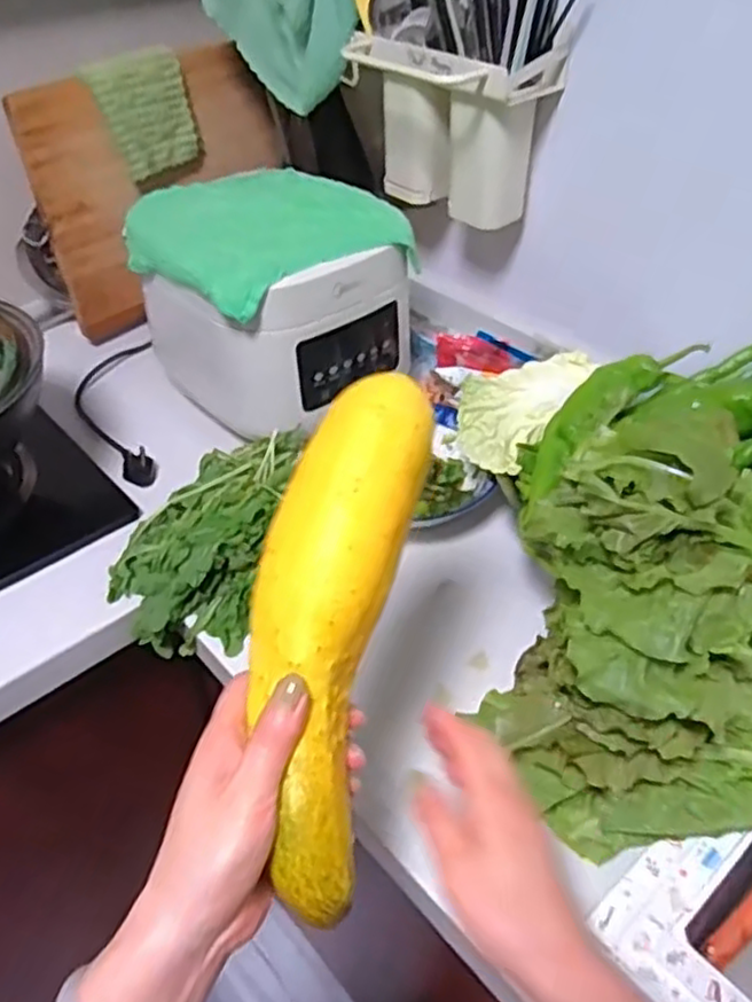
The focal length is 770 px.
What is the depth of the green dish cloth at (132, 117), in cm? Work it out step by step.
Endpoints: (123, 55), (176, 170)
Actual size ≈ 14.7 cm
Size in the image = sqrt((176 - 123)^2 + (170 - 55)^2) = 127 px
Depth = focal length * actual size / size in the image = 770 * 14.7 / 127 = 89.1 cm
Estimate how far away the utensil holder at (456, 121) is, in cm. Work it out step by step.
Endpoints: (343, 81), (566, 81)
Actual size ≈ 23.6 cm
Size in the image = 566 - 343 = 223 px
Depth = focal length * actual size / size in the image = 770 * 23.6 / 223 = 81.5 cm
